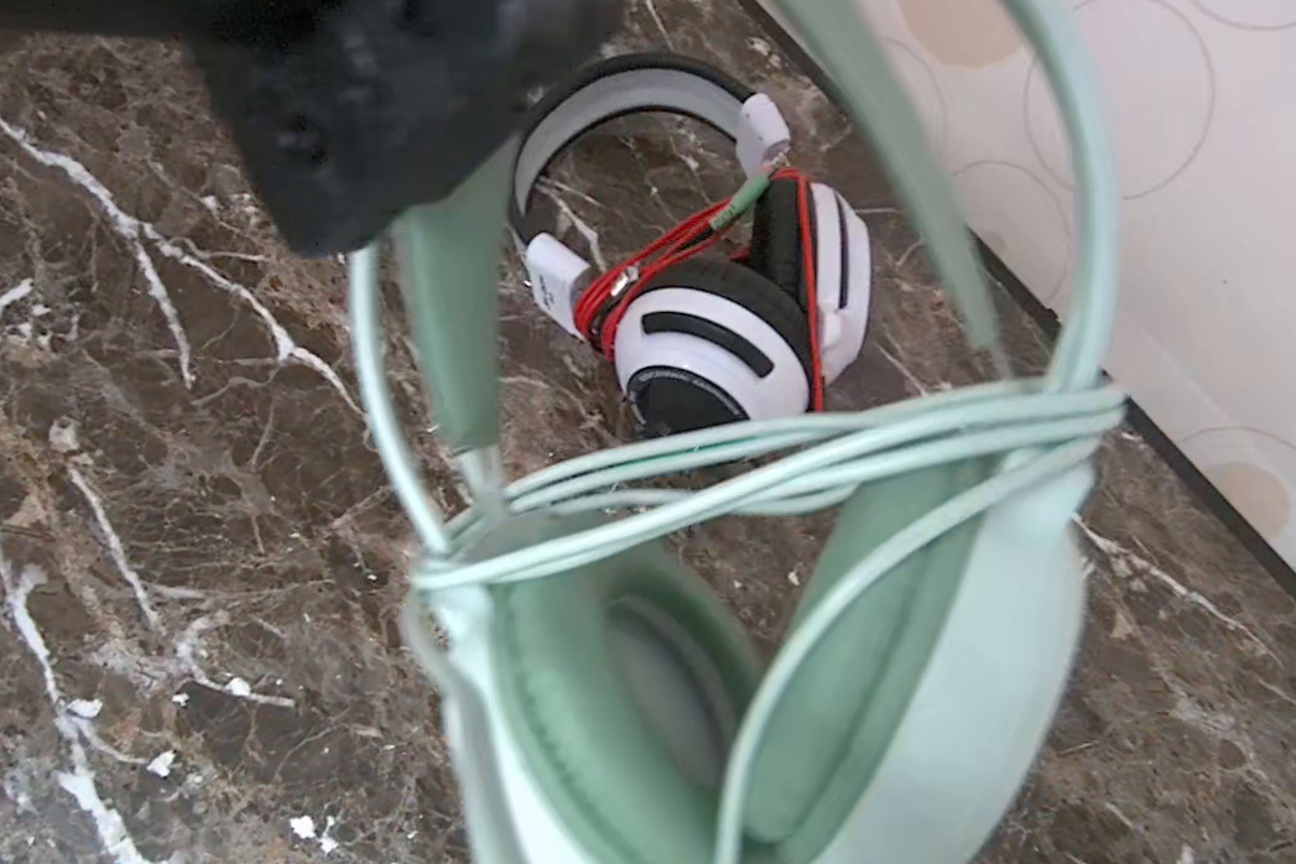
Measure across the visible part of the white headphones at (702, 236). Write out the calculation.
Real size ≈ 13.0 cm
Edge pixels: (573, 335), (791, 170)
Size in pixels = √((791 − 573)² + (335 − 170)²) = 273 px
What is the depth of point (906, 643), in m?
0.162
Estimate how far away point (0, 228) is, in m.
0.406
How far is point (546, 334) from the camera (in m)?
0.451
